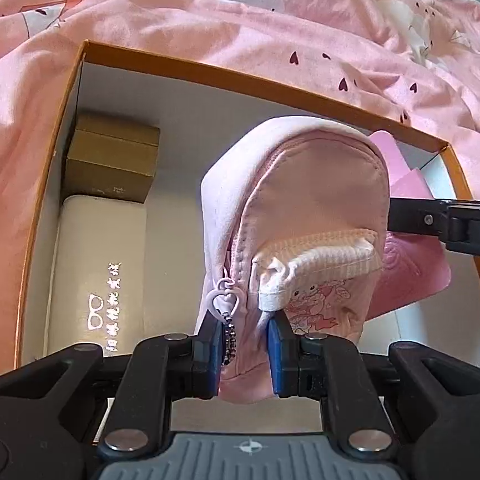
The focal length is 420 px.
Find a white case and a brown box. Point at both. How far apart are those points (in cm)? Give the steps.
White case: at (101, 272), depth ~ 24.9 cm
Brown box: at (111, 156), depth ~ 25.8 cm
Difference in the image plane ~ 7.4 cm
Depth difference = 25.8 - 24.9 = 0.9 cm
Straight-line distance = sqrt(difference in the image plane**2 + depth difference**2) = sqrt(7.4**2 + 0.9**2) = 7.5 cm
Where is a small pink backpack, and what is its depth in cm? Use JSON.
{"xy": [292, 232], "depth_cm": 14.2}
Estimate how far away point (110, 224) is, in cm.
26.6
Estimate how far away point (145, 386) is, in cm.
7.7
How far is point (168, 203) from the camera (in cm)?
32.3
